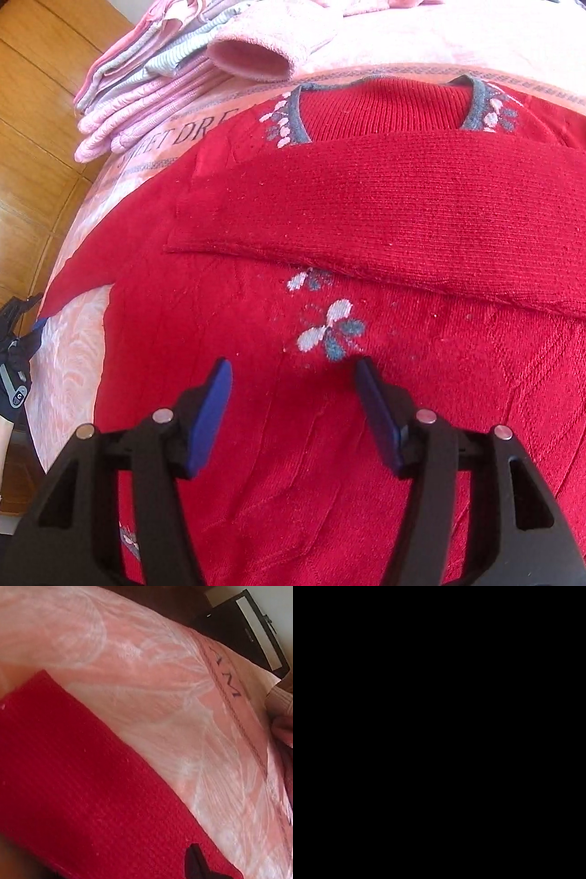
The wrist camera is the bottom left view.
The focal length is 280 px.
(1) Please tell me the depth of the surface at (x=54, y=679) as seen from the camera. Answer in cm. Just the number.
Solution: 14.4
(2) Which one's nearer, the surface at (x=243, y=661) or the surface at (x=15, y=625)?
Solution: surface at (x=15, y=625)
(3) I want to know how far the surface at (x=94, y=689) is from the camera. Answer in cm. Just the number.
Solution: 16.5
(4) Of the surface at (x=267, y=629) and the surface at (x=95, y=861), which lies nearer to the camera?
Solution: surface at (x=95, y=861)
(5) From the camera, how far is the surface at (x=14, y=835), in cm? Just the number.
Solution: 8.8
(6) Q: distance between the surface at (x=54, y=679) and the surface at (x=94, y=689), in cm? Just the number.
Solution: 2.8
